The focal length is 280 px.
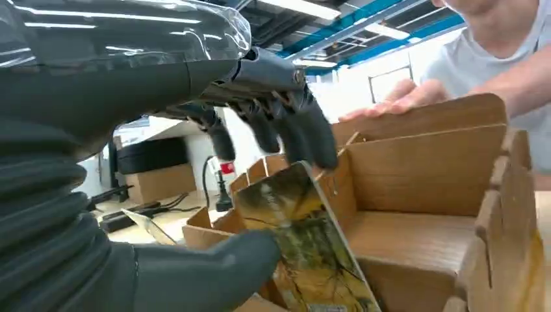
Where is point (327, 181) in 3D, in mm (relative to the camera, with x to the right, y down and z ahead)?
(33, 17, 196)

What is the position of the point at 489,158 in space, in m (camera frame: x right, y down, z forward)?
(0.113, 0.001, 0.149)

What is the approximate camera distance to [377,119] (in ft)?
0.700

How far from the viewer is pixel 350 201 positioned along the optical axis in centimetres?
21.0

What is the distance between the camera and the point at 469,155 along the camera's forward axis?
6.10 inches

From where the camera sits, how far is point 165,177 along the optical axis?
103.6 cm

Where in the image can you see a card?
(305, 254)

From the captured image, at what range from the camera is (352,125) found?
0.758ft

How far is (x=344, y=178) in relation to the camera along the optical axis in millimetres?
208

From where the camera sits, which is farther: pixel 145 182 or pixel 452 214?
pixel 145 182

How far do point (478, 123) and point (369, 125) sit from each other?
73 millimetres

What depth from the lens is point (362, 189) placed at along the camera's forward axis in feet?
0.682

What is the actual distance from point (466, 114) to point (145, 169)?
1034 mm

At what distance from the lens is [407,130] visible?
198 mm

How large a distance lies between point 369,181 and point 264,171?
111 millimetres

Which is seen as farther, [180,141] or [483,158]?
[180,141]

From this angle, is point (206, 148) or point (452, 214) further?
point (206, 148)

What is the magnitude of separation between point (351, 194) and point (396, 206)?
0.108ft
